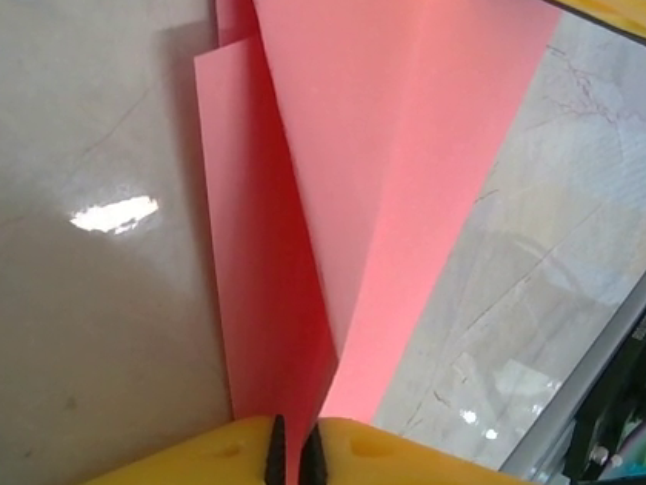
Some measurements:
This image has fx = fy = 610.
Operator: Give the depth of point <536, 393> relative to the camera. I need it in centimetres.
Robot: 24.4
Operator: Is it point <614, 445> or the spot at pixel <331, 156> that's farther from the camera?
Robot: point <614, 445>
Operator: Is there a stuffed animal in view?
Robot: No, there isn't one.
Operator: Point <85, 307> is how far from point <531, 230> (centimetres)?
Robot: 13.9
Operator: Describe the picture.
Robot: A yellow gripper with dark tips is at a folded pink sheet above a shiny, pale marbled surface, with some dark equipment at the lower right.
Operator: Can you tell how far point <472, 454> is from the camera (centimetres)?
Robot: 20.3
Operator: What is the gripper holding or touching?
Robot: The gripper's dark tips are at the lower end of a folded pink sheet that looks like paper.
